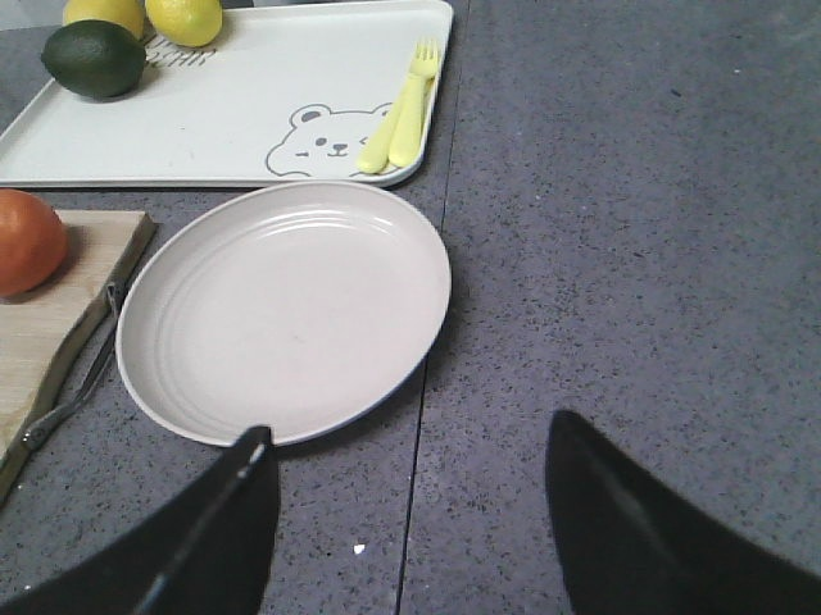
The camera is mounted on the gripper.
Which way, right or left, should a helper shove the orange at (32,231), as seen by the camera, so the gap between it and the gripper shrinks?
Right
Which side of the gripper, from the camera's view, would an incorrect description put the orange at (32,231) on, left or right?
Right
